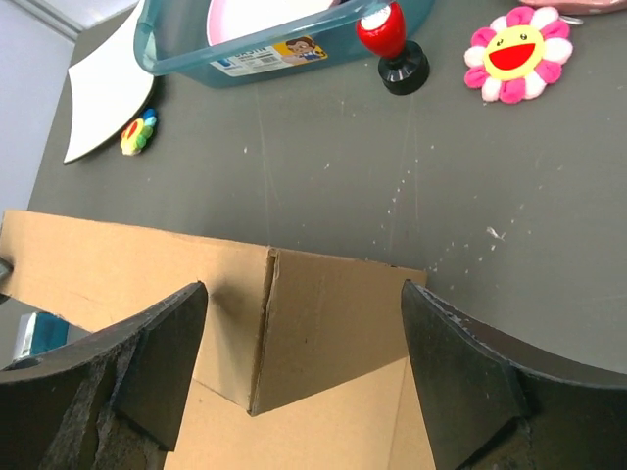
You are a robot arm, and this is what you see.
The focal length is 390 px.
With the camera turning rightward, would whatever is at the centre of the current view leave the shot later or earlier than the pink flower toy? earlier
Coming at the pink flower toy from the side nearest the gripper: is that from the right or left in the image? left
